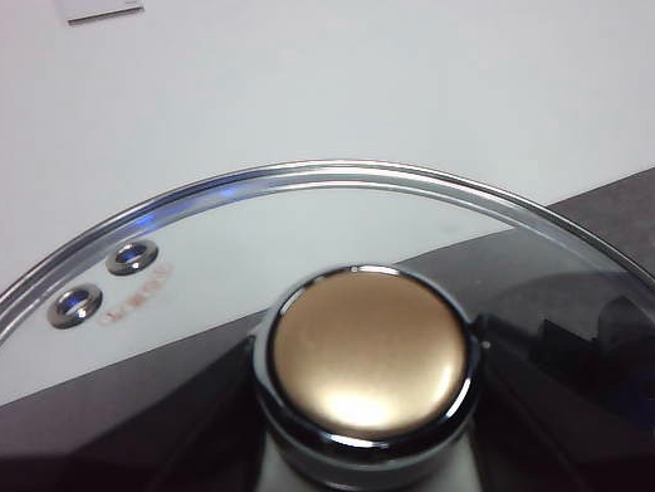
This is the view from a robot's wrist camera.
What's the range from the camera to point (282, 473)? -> Estimated at 10.9 cm.
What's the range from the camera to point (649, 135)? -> Estimated at 105.5 cm.
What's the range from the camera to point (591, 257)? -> Estimated at 18.7 cm.
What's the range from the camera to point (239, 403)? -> Estimated at 10.3 cm.
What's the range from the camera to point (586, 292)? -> Estimated at 17.9 cm.
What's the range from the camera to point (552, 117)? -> Estimated at 96.5 cm.
